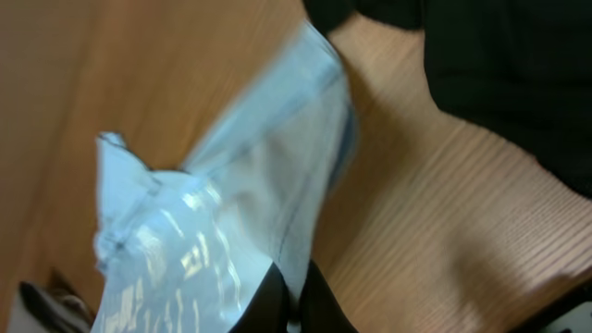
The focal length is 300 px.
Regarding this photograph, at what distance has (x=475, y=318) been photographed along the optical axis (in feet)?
1.172

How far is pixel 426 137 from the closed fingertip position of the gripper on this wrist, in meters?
0.299

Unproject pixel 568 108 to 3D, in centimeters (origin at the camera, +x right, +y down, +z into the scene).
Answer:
(25.8, -5.3, 27.9)

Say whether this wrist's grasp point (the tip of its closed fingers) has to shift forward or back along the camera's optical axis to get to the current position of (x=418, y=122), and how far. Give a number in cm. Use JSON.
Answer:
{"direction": "forward", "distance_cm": 24.8}

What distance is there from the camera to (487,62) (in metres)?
0.296

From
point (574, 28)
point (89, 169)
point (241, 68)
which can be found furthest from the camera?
point (89, 169)

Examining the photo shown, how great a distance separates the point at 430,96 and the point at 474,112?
4.8 cm

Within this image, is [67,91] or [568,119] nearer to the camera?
[568,119]

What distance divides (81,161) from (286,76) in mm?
451

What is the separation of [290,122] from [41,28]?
40.6 centimetres

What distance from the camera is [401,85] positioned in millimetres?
342

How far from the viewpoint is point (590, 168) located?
0.883 ft

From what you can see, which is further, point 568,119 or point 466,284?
point 466,284

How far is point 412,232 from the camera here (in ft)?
1.205

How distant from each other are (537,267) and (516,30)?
25.0 cm

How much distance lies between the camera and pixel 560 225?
12.21 inches

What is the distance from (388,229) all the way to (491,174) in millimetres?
131

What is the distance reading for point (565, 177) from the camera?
0.276 metres

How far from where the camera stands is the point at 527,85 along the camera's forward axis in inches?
11.32

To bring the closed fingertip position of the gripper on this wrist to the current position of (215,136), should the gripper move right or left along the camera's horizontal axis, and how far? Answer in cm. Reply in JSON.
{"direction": "left", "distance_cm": 11.4}

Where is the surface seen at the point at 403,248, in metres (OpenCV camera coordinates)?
(0.138, 0.104, 0.374)

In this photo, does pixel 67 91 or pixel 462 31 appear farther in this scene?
pixel 67 91

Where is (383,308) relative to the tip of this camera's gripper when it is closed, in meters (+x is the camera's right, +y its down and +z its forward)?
(0.120, 0.156, 0.303)

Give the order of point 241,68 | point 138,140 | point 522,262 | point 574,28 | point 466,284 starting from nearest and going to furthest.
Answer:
point 574,28 → point 522,262 → point 466,284 → point 241,68 → point 138,140

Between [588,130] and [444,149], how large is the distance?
120 mm

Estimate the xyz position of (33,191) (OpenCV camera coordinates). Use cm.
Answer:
(-55.7, 5.5, 63.7)

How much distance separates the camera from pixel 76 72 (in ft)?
1.747
